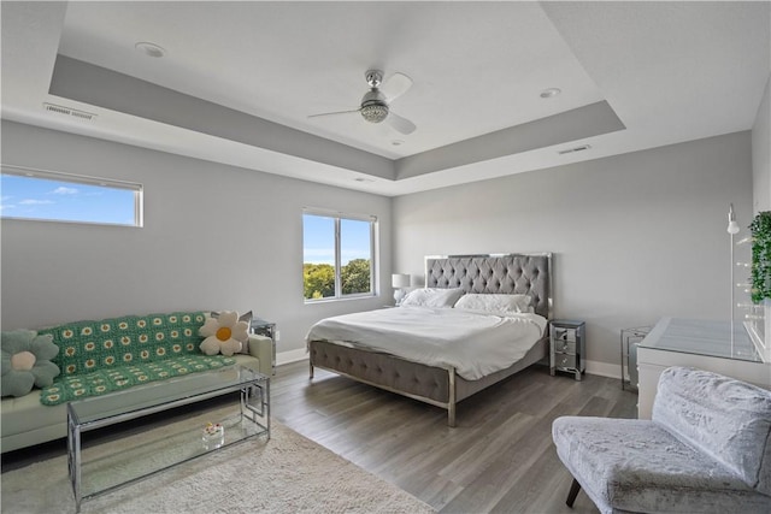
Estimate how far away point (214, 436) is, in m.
2.595
